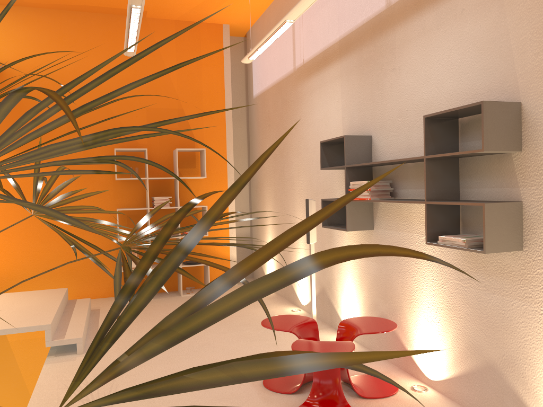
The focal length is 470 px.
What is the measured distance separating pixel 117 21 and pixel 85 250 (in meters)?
5.27

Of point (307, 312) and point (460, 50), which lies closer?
point (460, 50)

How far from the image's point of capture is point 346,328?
10.9 feet

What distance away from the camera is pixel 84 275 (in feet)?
20.8

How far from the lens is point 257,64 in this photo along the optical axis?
680 cm

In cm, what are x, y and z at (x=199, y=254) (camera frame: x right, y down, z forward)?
(-19, 14, 124)

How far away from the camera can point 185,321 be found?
66 centimetres

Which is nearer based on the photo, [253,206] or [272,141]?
[272,141]

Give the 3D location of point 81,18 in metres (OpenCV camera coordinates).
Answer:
(-2.52, -2.46, 6.25)

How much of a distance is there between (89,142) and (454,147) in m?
2.45

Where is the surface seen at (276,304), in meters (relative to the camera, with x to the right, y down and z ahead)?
(0.06, 1.24, 5.76)

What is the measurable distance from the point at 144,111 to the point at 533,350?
553cm

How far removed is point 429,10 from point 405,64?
1.33 ft

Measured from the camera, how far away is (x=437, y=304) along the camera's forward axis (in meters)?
3.20

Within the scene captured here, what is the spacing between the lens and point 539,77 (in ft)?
7.80

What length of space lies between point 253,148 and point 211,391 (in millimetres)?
4427

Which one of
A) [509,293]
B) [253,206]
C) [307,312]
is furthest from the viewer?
[253,206]

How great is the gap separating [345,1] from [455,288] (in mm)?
2725

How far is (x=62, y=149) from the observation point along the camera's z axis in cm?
102

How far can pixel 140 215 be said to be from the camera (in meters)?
6.55

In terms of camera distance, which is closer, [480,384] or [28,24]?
[480,384]

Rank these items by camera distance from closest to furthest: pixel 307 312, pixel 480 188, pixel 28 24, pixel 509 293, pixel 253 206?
pixel 509 293
pixel 480 188
pixel 307 312
pixel 28 24
pixel 253 206

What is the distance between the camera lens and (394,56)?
3566 mm
